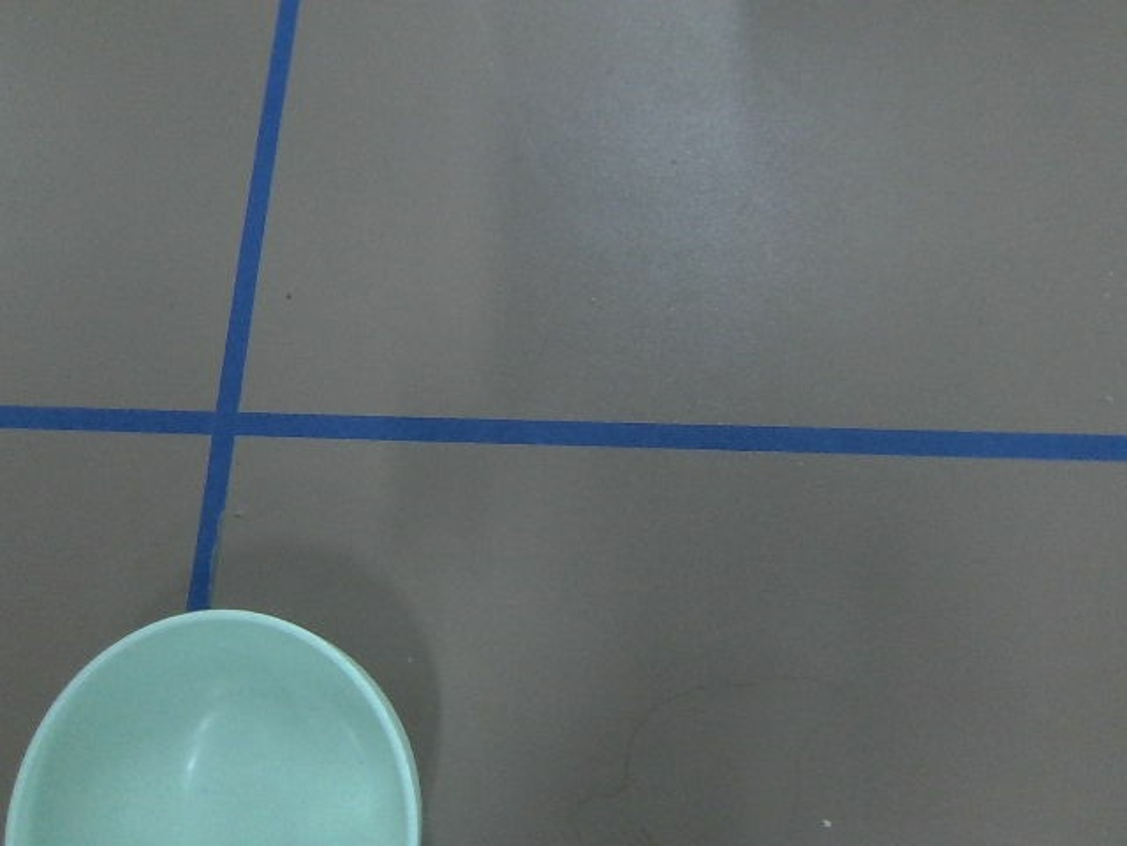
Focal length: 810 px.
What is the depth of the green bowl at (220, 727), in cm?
27.4
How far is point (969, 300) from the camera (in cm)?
32.0
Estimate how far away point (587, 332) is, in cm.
33.1
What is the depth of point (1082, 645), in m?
0.290
